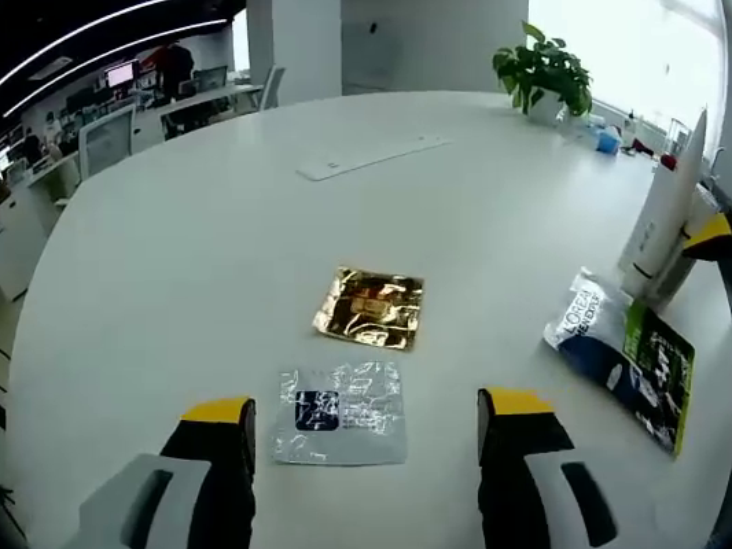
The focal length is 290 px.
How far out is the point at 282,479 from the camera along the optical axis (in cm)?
11.0

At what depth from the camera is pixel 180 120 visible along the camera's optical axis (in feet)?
7.094

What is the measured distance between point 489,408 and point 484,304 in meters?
0.117

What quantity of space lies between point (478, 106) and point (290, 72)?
82.77 inches

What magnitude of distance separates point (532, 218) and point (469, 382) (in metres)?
0.216

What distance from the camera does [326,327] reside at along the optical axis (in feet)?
0.584

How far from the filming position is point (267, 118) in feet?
2.112

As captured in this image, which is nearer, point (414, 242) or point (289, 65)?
point (414, 242)

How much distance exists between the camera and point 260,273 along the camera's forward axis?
0.216 metres

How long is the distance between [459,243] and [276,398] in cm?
19.0

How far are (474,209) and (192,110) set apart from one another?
3104mm

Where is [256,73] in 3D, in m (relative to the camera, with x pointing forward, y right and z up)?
(2.257, -1.115, 2.005)

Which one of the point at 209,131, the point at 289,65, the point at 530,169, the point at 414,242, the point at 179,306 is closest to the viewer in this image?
the point at 179,306

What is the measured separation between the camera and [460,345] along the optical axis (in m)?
0.169

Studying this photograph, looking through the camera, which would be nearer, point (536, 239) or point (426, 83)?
point (536, 239)

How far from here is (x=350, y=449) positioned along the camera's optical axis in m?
0.124

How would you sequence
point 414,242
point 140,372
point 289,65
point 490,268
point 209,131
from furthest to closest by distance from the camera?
point 289,65, point 209,131, point 414,242, point 490,268, point 140,372

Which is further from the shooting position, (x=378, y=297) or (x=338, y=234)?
(x=338, y=234)

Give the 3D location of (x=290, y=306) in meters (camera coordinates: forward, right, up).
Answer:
(0.192, -0.051, -0.022)

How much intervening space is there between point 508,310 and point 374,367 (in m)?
0.103

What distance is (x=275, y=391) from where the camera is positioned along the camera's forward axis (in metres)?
0.146

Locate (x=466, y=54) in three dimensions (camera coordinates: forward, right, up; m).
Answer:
(1.915, 0.893, 1.938)

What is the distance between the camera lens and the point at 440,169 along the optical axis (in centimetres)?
36.5
